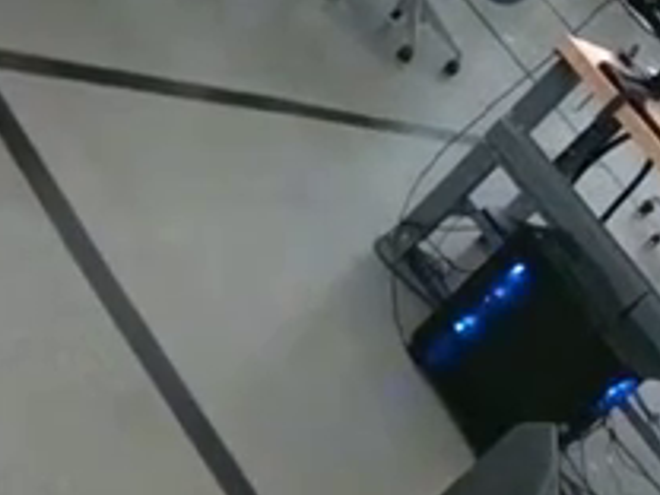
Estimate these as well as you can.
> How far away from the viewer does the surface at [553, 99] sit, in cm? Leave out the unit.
274.0
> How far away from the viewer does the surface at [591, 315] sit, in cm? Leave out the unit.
242.4
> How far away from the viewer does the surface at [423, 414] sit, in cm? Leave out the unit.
256.8
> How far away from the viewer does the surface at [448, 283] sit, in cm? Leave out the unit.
302.0
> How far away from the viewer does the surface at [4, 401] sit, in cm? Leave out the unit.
183.9
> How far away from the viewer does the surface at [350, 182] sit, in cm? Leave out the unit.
321.7
